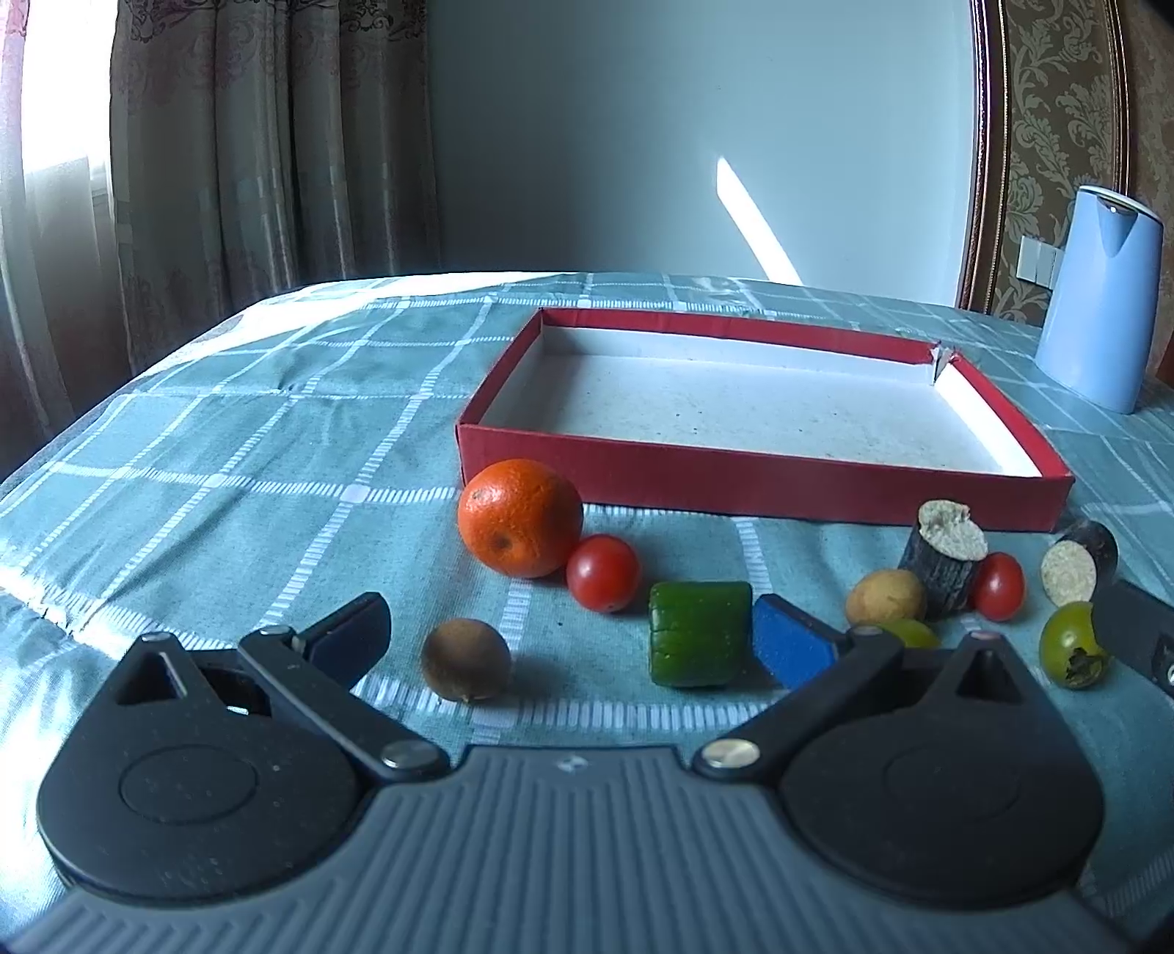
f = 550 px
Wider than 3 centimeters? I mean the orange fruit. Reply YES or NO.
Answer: YES
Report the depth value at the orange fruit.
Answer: I'd say 18 centimeters.
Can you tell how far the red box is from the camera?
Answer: Looks like 31 centimeters.
